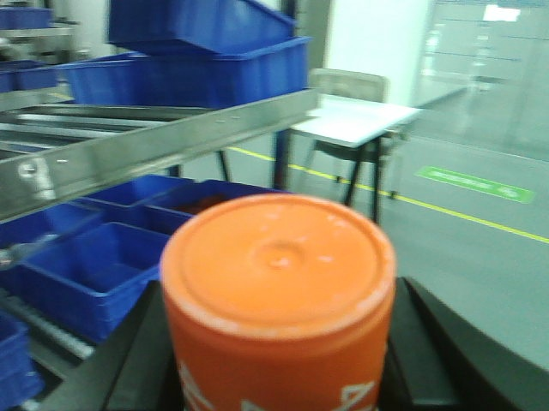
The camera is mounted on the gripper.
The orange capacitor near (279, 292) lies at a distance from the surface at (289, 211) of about 24 mm.
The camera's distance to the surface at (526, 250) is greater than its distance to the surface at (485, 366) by 3460 mm.
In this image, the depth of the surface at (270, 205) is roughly 99 mm.
